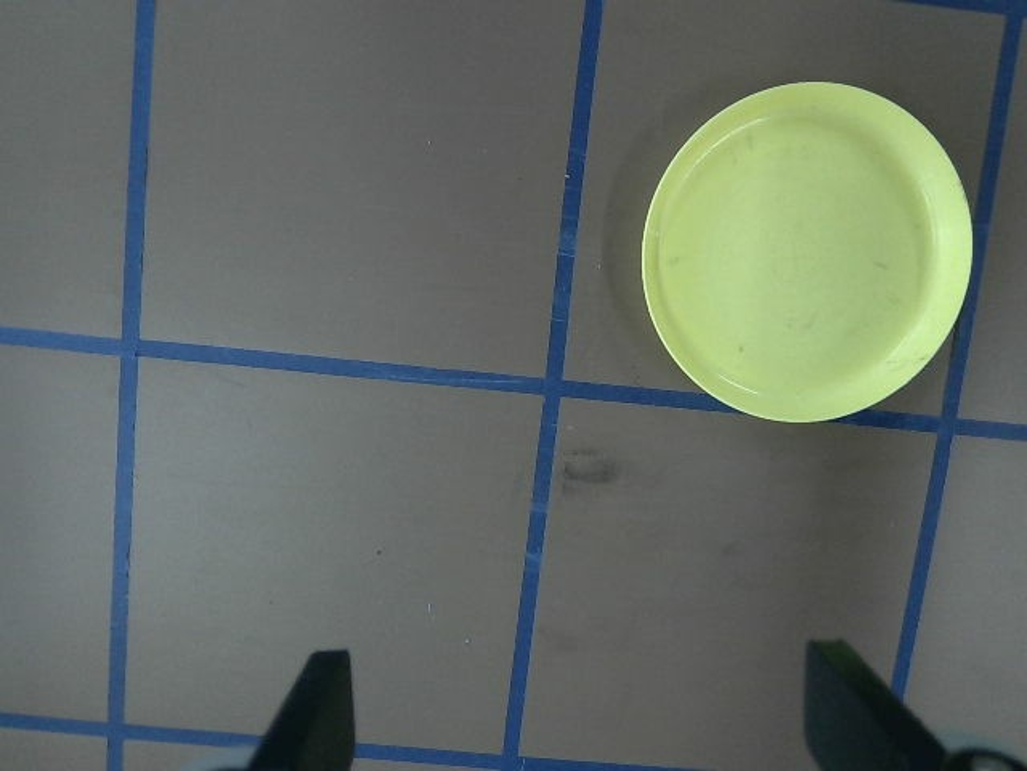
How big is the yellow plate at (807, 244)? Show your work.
Actual size ≈ 18.4 cm
Edges: (686, 372), (928, 130)
Apparent size = √((928 - 686)² + (372 - 130)²) = 342 px
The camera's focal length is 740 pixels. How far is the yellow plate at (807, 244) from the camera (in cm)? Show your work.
Distance = focal length · actual size / apparent size = 740 · 18.4 / 342 = 39.8 cm
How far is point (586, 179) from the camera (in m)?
0.419
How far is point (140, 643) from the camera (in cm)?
45.0
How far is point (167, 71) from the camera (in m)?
0.405
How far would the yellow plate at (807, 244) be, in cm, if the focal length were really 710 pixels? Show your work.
Distance = focal length · actual size / apparent size = 710 · 18.4 / 342 = 38.2 cm
